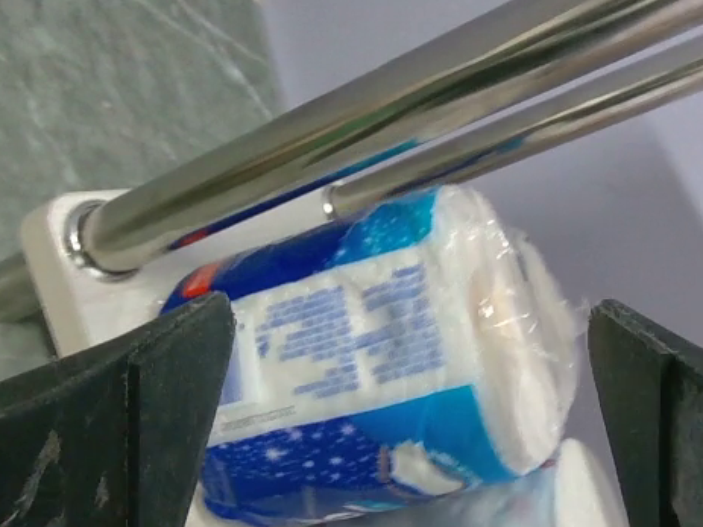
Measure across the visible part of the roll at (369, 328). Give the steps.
Physical span ≈ 8.6 cm
Edges: (343, 223), (413, 501)
Span in the image = √((413 − 343)² + (501 − 223)²) = 287 px
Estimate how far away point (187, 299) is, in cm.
20.9
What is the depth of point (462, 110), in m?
0.152
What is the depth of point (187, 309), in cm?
12.7
